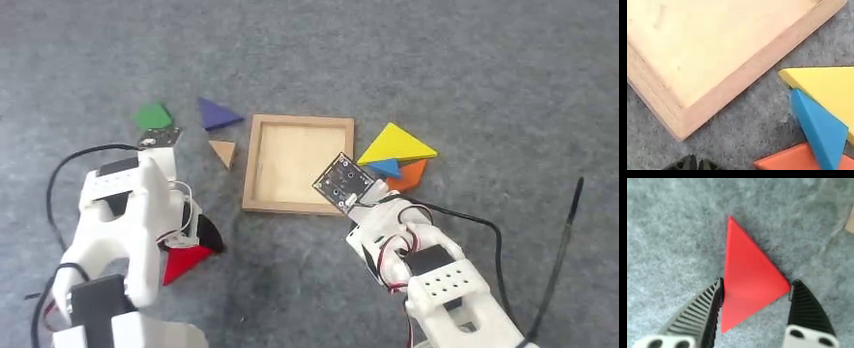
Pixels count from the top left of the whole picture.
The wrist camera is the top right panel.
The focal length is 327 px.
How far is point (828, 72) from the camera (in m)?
0.171
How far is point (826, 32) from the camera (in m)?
0.185
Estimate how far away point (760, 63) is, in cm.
16.2
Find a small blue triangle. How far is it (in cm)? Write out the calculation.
Pixel: (821, 133)
Opposite edges: (805, 136), (838, 120)
Span in the image = √((838 − 805)² + (136 − 120)²) = 37 px
Physical span ≈ 1.9 cm
Depth = focal length × physical span ÷ span in the image = 327 × 1.9 ÷ 37 = 16.8 cm
